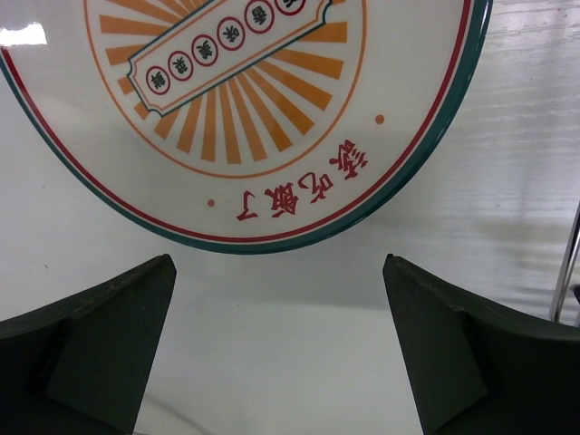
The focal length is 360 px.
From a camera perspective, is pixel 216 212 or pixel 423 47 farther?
pixel 216 212

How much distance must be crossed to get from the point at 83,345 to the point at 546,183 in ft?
0.567

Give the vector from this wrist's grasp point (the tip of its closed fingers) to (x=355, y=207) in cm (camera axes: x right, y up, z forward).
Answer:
(3.3, 2.3, 0.2)

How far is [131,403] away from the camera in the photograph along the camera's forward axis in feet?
0.356

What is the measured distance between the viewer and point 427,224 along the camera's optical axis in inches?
6.55

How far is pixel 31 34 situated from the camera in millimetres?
160

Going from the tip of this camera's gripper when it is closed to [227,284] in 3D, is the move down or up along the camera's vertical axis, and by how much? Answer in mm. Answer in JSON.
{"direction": "down", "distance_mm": 21}

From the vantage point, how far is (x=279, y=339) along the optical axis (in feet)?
0.732

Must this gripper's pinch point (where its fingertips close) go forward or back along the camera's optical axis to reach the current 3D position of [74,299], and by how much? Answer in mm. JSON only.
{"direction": "back", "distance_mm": 54}

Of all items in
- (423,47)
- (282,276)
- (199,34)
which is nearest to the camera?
(423,47)

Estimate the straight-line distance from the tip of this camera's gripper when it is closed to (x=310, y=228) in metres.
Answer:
0.023

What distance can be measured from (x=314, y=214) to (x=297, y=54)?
6.7cm

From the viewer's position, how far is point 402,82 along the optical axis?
13.5 centimetres

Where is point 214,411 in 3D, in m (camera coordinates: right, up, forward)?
(-0.062, -0.151, 0.274)

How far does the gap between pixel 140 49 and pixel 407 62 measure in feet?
0.381

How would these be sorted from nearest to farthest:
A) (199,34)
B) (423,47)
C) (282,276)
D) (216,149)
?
1. (423,47)
2. (199,34)
3. (216,149)
4. (282,276)

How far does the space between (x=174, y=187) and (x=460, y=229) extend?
0.462ft

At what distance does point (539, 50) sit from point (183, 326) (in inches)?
9.44

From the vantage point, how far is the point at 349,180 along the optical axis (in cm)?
15.3

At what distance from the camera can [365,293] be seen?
19.2 centimetres

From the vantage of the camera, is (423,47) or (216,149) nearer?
(423,47)

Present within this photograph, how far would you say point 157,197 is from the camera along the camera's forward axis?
7.16 inches

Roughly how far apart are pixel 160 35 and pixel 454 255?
16.8 centimetres

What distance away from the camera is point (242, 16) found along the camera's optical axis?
14.3cm

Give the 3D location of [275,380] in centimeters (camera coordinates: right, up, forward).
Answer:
(-1.2, -11.0, 24.1)

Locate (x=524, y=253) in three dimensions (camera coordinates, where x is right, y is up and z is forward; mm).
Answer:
(105, -16, 160)
